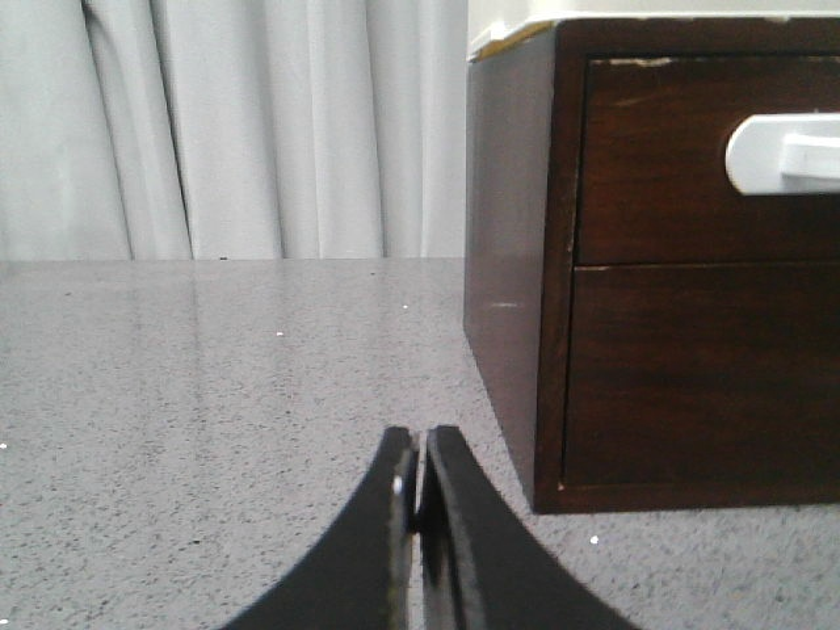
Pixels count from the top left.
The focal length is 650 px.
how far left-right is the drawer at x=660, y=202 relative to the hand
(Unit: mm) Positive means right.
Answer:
99
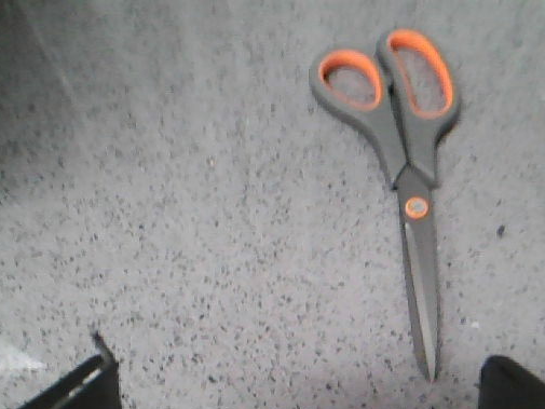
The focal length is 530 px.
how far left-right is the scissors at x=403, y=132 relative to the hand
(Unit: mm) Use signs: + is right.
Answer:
51
